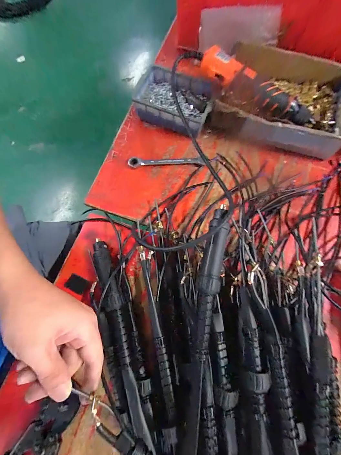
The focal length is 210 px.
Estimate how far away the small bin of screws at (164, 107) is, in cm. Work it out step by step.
Edge pixels: (135, 89), (210, 111)
Physical span across the view ≈ 15.6 cm
Apparent span = √((210 - 135)² + (111 - 89)²) = 78 px
Distance from the camera = focal length · physical span / apparent span = 210 · 15.6 / 78 = 42.0 cm
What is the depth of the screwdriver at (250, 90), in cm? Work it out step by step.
Edge pixels: (204, 52), (311, 124)
Physical span across the view ≈ 23.6 cm
Apparent span = √((311 - 204)² + (124 - 52)²) = 129 px
Distance from the camera = focal length · physical span / apparent span = 210 · 23.6 / 129 = 38.4 cm
